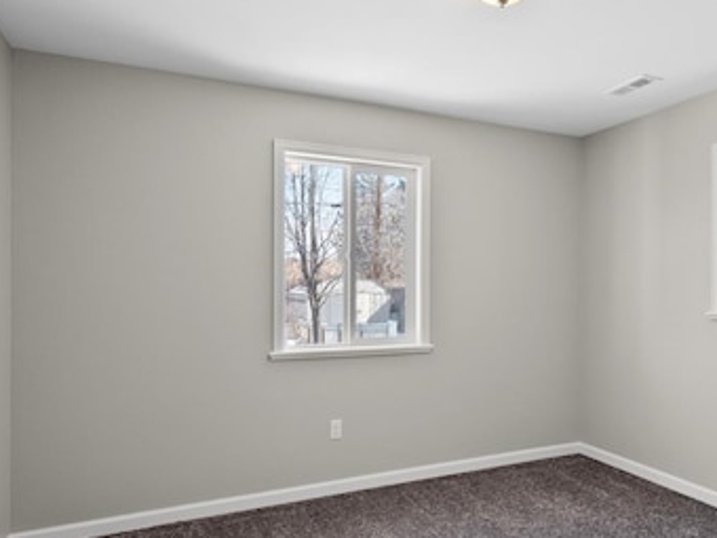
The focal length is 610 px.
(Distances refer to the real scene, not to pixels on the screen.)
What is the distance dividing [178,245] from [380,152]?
4.44 ft

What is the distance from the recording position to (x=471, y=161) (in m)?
4.17

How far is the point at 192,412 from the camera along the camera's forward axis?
3.40m

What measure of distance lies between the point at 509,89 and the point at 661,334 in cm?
183

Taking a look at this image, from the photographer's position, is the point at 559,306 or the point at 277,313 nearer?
the point at 277,313

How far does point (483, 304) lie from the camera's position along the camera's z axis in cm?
416

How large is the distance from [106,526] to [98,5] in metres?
2.46

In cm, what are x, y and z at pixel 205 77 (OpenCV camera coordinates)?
(-81, -104, 349)

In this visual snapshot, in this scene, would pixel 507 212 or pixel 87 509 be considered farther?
pixel 507 212

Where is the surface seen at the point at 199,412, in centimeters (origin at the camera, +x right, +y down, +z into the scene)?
(-86, 80, 342)

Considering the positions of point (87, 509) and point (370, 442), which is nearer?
point (87, 509)

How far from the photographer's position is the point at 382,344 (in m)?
3.91

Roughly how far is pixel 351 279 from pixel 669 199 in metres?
2.09

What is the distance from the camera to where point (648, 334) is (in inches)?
150

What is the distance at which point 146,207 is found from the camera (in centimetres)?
337

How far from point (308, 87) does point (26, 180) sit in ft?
5.01

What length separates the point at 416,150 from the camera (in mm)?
4011

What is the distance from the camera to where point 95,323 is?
3262mm

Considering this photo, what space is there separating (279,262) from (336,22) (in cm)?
140

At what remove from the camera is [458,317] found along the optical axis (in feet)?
13.4

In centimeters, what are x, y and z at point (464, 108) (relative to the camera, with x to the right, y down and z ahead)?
(71, -103, 393)
